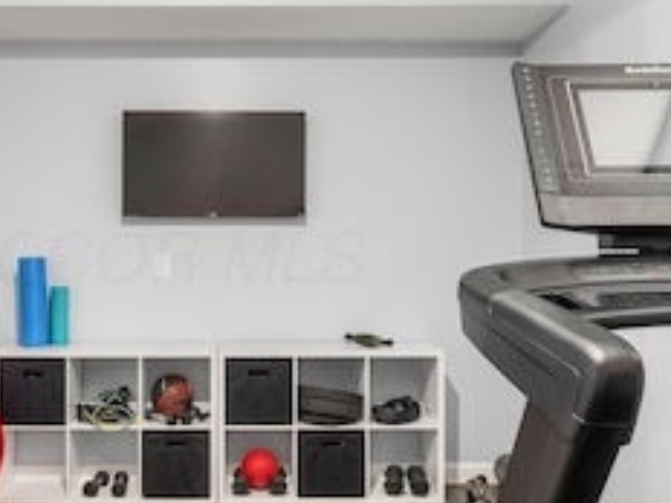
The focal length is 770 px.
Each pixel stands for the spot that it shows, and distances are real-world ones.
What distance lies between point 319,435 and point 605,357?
290 cm

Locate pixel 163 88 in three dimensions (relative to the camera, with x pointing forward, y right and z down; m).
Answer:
(3.88, -0.92, -0.85)

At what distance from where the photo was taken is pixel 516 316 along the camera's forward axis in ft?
3.30

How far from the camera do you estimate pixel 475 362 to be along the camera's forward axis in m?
4.14

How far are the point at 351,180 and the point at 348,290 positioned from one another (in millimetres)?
569

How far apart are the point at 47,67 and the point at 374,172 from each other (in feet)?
5.84

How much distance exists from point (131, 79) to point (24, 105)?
0.57m

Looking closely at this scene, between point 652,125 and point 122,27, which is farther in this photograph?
point 122,27

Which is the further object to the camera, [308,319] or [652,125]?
[308,319]

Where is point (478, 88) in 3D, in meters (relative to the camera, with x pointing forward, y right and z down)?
(4.20, 0.67, -0.84)

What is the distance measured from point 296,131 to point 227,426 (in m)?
1.50

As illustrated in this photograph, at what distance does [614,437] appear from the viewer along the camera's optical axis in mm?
878

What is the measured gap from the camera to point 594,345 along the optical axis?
867mm

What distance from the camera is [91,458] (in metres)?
3.73

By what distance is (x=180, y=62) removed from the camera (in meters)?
3.90

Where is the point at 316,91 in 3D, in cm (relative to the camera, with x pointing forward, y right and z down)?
(404, -14, -83)

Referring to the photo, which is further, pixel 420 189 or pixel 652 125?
pixel 420 189

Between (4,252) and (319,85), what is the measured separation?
1850 mm

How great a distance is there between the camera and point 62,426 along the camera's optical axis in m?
3.37

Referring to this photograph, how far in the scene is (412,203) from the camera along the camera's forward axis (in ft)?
13.6

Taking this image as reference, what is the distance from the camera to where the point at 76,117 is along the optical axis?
379 cm
